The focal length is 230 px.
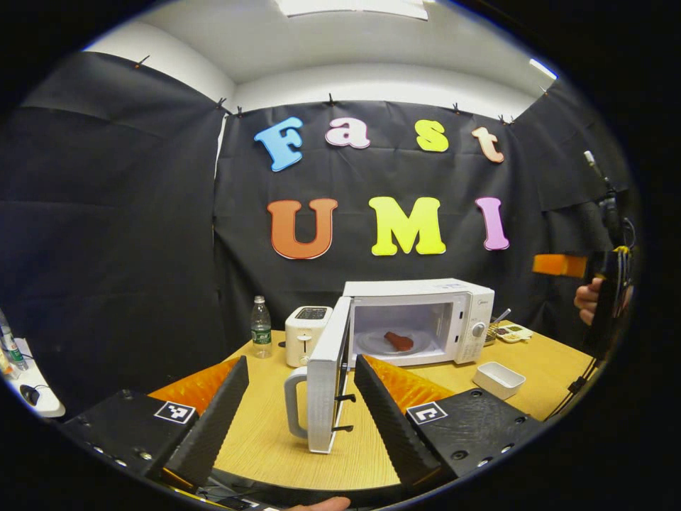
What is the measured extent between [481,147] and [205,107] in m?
1.490

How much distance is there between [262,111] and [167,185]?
73.7 cm

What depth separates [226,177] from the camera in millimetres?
921

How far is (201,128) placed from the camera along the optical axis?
2.501ft

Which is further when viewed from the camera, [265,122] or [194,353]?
[265,122]

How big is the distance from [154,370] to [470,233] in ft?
4.862

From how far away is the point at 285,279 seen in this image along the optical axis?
0.930 meters

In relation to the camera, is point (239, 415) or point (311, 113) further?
point (311, 113)

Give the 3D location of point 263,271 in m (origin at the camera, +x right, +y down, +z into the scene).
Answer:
(-0.326, 0.078, 0.922)

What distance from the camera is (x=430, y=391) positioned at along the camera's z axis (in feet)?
0.293

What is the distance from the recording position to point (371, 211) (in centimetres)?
97.6

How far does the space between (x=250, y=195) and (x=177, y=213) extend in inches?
13.75

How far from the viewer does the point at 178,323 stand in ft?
2.216

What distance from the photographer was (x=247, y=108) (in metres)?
1.017

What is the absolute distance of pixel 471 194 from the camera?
95.5 cm

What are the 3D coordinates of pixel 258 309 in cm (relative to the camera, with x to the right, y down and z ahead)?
(-22.8, 17.3, 59.2)

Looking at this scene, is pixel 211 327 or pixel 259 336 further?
pixel 211 327

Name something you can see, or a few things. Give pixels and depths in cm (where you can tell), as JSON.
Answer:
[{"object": "side desk", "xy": [27, 383]}, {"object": "wooden table", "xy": [275, 433]}, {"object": "water bottle", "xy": [261, 328]}, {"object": "empty white rectangular dish", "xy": [499, 379]}, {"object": "white microwave", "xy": [417, 287]}, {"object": "white toaster", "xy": [306, 333], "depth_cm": 52.8}]
